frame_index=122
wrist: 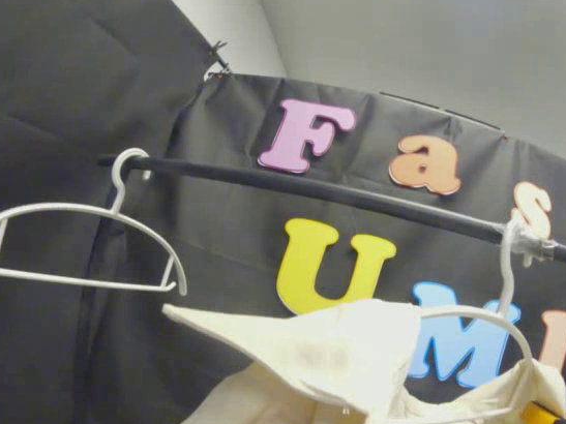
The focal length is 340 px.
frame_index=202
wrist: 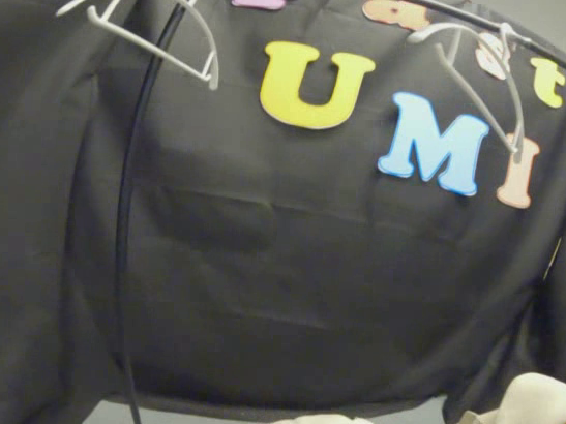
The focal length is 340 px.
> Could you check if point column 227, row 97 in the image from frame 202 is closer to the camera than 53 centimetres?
no
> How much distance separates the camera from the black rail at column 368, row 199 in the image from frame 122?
30.6 centimetres
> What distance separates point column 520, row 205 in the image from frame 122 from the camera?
95.4 centimetres
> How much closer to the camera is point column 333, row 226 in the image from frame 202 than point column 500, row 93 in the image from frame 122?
103.1 centimetres
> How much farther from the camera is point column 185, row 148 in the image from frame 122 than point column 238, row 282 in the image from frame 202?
26.9 centimetres
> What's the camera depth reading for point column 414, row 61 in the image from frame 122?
208.6 centimetres
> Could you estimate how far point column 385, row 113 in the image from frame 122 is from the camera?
119.0 centimetres
